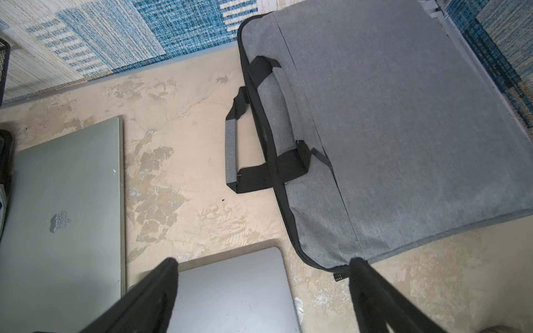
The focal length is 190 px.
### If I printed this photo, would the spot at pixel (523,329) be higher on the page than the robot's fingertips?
No.

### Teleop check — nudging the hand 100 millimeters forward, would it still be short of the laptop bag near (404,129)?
Yes.

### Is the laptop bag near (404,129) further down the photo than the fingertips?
No.

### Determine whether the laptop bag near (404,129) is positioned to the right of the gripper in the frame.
Yes.

